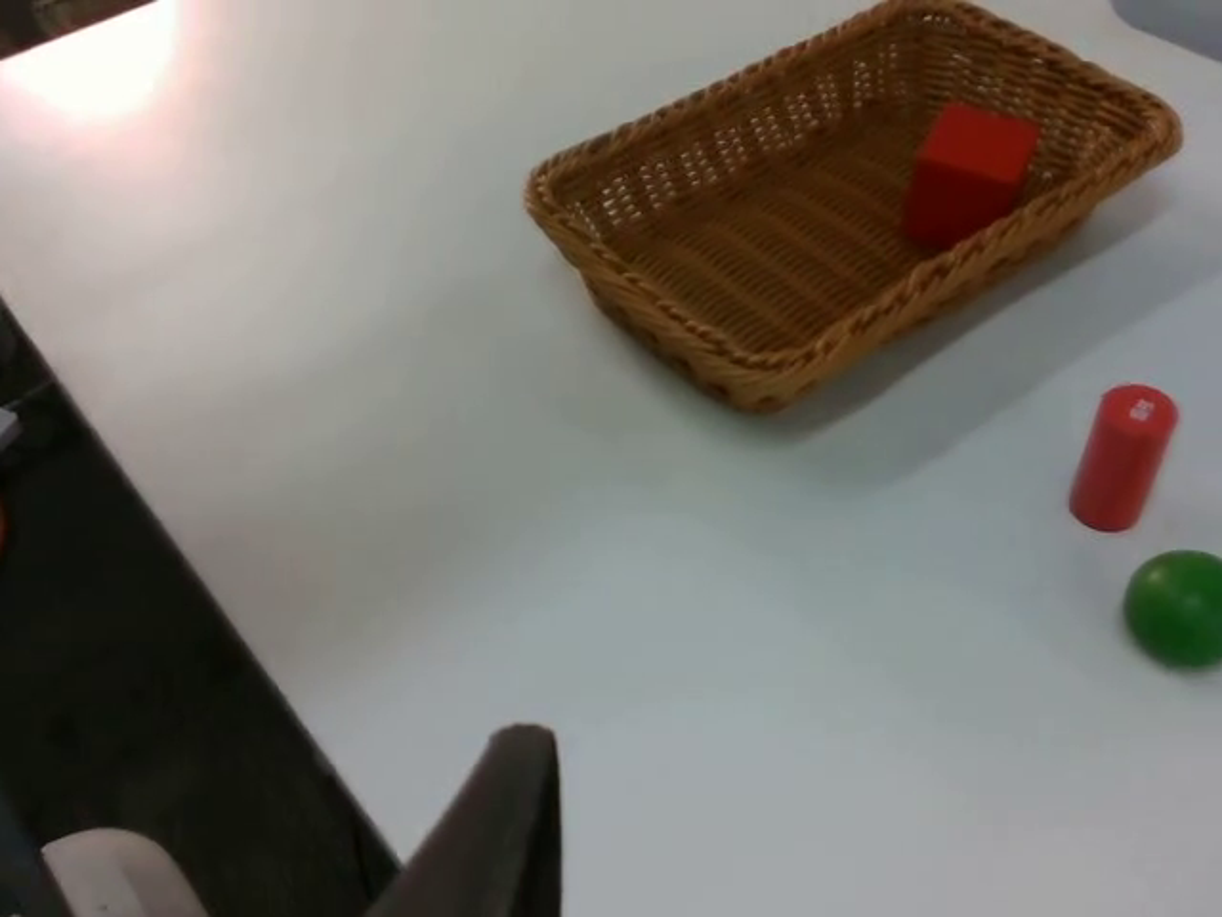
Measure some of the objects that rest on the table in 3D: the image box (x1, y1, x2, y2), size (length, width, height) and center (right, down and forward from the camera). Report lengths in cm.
- red cylinder: [1069, 384, 1178, 533]; [2.8, 2.4, 5.9]; [20.5, 0.3, 47.5] cm

